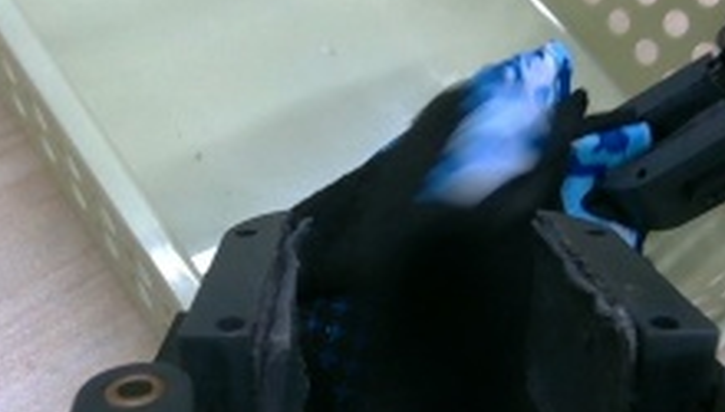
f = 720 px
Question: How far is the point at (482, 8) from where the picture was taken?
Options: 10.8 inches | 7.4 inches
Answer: 10.8 inches

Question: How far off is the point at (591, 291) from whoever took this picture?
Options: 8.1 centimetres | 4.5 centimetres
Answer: 8.1 centimetres

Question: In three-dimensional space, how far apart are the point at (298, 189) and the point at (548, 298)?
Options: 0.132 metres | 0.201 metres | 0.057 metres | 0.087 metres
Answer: 0.132 metres

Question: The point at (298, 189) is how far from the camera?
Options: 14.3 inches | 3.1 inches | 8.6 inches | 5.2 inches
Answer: 8.6 inches

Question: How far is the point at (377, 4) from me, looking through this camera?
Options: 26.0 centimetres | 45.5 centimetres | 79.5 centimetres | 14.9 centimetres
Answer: 26.0 centimetres

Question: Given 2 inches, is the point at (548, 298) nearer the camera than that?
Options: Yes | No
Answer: No

